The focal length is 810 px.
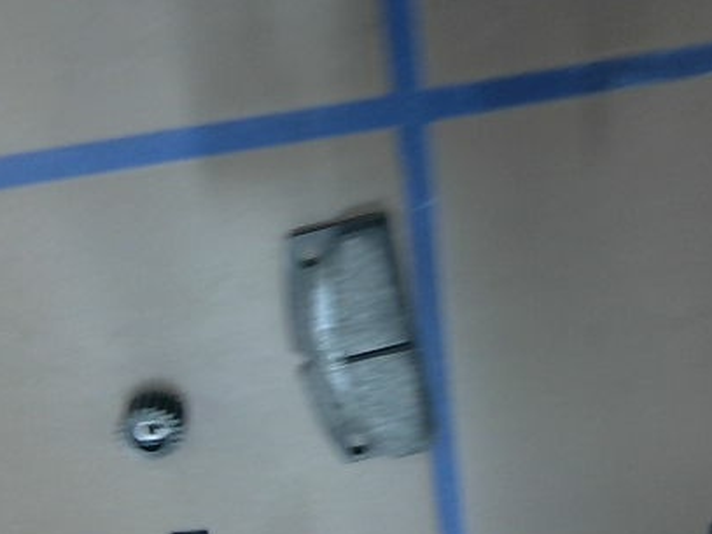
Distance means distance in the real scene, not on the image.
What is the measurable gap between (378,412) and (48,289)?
0.117 m

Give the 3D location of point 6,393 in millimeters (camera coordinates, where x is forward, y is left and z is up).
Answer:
(282, 119, -43)

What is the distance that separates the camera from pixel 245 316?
27.6 centimetres

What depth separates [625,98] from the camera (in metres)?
0.254

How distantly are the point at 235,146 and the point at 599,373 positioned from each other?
0.500ft

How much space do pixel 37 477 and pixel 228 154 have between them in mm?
138

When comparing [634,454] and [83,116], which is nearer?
[83,116]

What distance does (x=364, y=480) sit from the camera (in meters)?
0.304

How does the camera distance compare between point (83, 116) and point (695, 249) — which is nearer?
point (83, 116)

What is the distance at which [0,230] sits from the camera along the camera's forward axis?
0.260 meters

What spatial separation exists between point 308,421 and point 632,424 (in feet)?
0.397

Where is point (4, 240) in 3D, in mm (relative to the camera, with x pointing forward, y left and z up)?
(262, 111, 8)

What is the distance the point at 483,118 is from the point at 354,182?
46 millimetres

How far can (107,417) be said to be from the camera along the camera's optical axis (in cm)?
28.8

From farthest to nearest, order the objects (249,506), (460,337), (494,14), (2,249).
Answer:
1. (249,506)
2. (460,337)
3. (2,249)
4. (494,14)

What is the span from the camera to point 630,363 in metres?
0.291

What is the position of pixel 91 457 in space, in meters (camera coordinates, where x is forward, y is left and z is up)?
(0.294, 0.094, -0.068)

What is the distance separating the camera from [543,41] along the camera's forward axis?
24.6cm

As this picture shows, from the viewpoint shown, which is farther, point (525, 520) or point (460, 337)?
point (525, 520)

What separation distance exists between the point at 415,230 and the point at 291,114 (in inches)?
2.17

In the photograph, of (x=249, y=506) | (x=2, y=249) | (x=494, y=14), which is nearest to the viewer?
(x=494, y=14)

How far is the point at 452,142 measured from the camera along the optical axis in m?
0.257

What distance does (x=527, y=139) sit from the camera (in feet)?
0.846
